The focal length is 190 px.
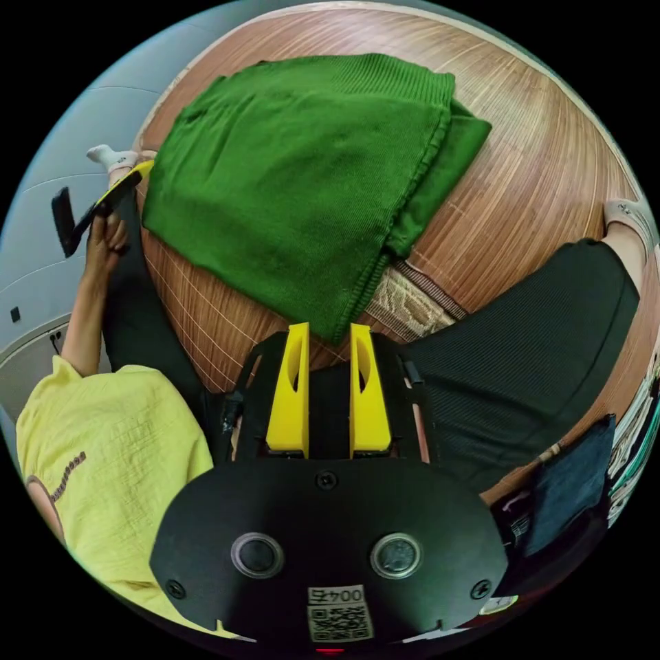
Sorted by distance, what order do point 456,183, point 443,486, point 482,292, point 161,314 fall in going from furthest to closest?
point 161,314 → point 482,292 → point 456,183 → point 443,486

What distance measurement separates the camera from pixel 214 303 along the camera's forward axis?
0.842 feet

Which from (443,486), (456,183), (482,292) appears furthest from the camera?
(482,292)

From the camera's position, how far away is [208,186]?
0.18 meters

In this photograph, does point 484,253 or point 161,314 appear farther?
point 161,314

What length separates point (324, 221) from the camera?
16.2 cm

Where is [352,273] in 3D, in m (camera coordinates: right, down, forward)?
(0.019, -0.057, 0.171)

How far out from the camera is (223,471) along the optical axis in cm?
4.4

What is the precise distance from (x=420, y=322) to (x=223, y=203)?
27.2 cm

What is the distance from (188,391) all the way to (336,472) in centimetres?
43.9

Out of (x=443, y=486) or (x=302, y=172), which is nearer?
(x=443, y=486)

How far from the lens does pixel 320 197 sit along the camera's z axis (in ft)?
0.51

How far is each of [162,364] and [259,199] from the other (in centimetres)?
37.4

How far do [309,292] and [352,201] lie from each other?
0.10m

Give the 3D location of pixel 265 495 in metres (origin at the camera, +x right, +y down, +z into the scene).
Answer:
(-0.018, 0.044, 0.040)

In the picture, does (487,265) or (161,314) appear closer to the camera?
(487,265)

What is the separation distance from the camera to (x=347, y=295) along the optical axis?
180mm

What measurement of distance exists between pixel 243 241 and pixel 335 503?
23.7cm

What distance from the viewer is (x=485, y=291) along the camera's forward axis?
15.6 centimetres

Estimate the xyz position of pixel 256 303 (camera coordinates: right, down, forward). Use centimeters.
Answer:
(-9.4, -4.0, 22.7)

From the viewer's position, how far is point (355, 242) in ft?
0.52

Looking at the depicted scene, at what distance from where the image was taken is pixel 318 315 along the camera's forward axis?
0.20m

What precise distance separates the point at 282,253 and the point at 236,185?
11.7 centimetres
